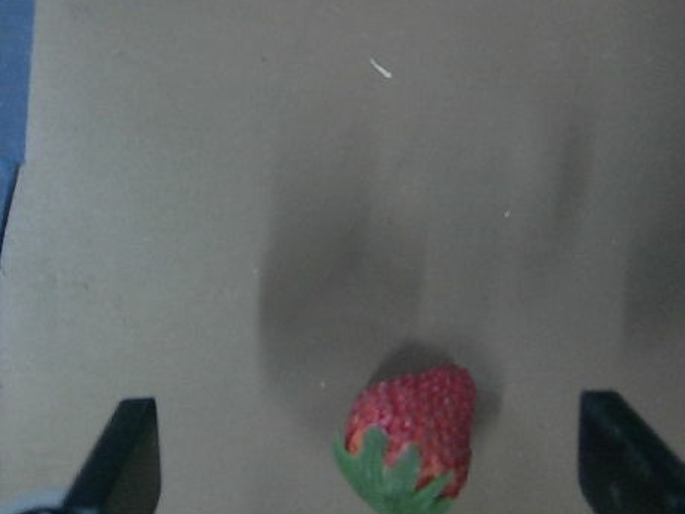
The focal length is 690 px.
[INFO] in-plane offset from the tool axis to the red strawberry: Right: 0.9 centimeters, down: 0.7 centimeters
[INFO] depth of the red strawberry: 15.6 centimeters
